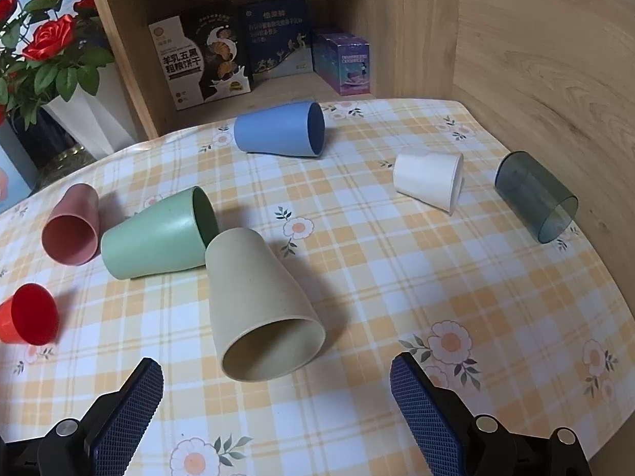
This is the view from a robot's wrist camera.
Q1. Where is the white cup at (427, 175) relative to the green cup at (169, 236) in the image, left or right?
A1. right

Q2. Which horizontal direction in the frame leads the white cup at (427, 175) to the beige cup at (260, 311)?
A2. left

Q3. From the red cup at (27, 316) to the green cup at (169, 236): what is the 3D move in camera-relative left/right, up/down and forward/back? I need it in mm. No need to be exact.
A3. 168 millimeters to the right; 75 millimeters up; 1 millimeter forward

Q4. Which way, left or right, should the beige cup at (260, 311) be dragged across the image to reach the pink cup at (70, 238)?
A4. left

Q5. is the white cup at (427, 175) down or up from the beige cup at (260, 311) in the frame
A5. up

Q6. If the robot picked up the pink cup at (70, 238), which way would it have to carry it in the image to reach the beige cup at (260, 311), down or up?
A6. down

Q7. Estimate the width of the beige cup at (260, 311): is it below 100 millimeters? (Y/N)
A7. Y

